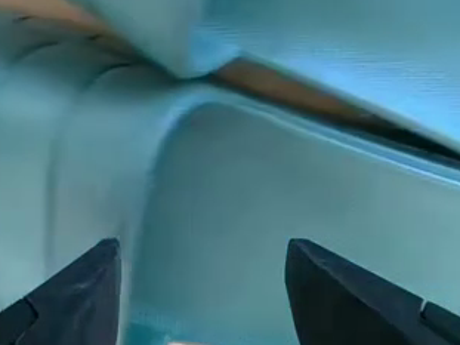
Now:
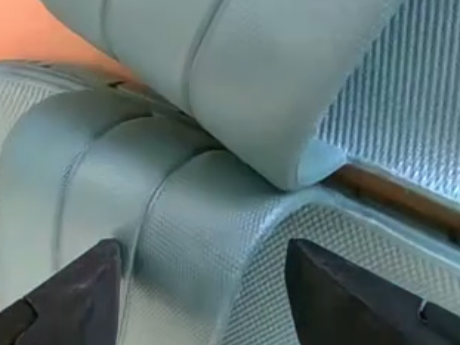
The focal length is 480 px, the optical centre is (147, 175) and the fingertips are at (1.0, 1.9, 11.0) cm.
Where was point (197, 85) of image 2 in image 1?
out of view
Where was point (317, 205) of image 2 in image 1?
[214, 103]
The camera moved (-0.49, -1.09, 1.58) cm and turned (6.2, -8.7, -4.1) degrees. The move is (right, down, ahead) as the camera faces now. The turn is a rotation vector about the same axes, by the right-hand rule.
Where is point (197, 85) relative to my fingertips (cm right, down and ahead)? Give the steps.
Match in image 1: out of view, so can't triangulate
Estimated depth ≈ 10.6 cm
Right of the camera = (x - centre x) · depth / focal length = (197 - 147) · 10.6 / 480 = 1.1 cm
Down from the camera = (y - centre y) · depth / focal length = (85 - 175) · 10.6 / 480 = -2.0 cm
Offset = (right, down, depth) - fingertips = (1.1, -2.0, 10.6) - (1.0, 1.9, 11.0) = (0.1, -3.9, -0.4) cm
Between the fingers? no
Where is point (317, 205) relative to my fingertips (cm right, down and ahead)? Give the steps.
Match in image 1: (214, 103)
Lens distortion: small
Corrected for the turn = (214, 103) rotated by (-6.2, 8.7, 4.1) degrees = (293, 162)
Shift in y = 162 - 205 = -43 px
Pixels from centre = 162 - 175 = -13 px
Depth = (focal length · move down - pixels from centre · move ahead) / shift = (480 · (-1.09) - (-13) · 1.58) / (-43) = (-523.2 - (-20.54)) / (-43) = -502.66 / (-43) = 11.7 cm
Right of the camera = (x - centre x) · depth / focal length = (317 - 147) · 11.7 / 480 = 4.1 cm
Down from the camera = (y - centre y) · depth / focal length = (205 - 175) · 11.7 / 480 = 0.7 cm
Offset = (right, down, depth) - fingertips = (4.1, 0.7, 11.7) - (1.0, 1.9, 11.0) = (3.1, -1.2, 0.7) cm
Between the fingers? maybe
